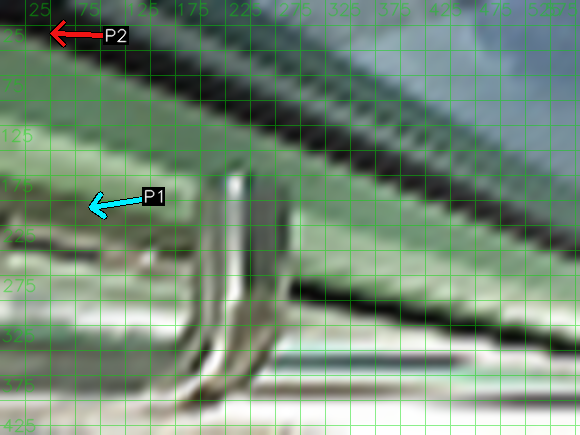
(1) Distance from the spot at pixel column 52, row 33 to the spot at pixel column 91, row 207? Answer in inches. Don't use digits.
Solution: Four inches.
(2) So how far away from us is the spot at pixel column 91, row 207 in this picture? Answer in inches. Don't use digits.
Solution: Eleven inches.
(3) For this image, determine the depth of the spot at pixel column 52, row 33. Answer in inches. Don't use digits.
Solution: Eight inches.
